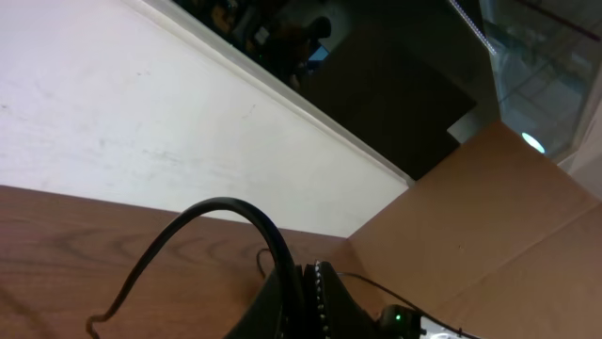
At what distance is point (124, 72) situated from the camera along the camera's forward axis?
0.435 metres

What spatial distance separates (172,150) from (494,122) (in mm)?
1084

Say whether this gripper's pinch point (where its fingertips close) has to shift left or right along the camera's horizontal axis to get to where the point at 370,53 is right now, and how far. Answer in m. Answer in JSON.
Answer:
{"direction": "right", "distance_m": 0.167}

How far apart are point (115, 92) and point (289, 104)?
0.306 m

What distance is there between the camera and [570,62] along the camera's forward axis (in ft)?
8.469

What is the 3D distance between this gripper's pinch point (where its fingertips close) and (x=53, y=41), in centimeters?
45.6

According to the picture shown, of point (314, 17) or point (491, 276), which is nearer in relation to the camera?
point (314, 17)

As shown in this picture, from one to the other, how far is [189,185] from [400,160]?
812 mm

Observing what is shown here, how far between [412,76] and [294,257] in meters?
0.651

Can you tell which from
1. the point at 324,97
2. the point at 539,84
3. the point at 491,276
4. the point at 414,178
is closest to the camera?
the point at 324,97

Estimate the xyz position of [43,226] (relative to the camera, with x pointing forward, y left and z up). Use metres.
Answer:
(0.478, 0.411, -0.089)

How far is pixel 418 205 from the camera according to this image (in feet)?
3.982

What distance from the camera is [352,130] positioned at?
3.041ft

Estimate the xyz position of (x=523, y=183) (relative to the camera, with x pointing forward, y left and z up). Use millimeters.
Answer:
(1011, -735, -44)

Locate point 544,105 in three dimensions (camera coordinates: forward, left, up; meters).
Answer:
(3.159, -2.517, 0.668)

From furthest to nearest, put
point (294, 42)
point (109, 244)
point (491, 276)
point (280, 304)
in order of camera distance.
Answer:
point (491, 276) > point (294, 42) > point (109, 244) > point (280, 304)

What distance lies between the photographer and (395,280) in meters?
1.207

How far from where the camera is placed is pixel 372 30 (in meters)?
0.717

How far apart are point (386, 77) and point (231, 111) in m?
0.481

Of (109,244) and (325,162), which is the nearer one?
(109,244)

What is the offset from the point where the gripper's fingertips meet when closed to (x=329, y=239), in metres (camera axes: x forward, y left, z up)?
(1.140, -0.107, -0.247)

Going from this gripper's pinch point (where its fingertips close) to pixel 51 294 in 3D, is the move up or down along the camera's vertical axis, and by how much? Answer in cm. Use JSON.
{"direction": "down", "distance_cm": 14.1}

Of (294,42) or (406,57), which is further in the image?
(406,57)

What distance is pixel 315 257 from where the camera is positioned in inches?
41.24

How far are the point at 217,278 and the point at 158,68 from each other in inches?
17.56

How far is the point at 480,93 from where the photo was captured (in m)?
1.124

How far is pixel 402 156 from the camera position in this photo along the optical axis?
1.180 meters
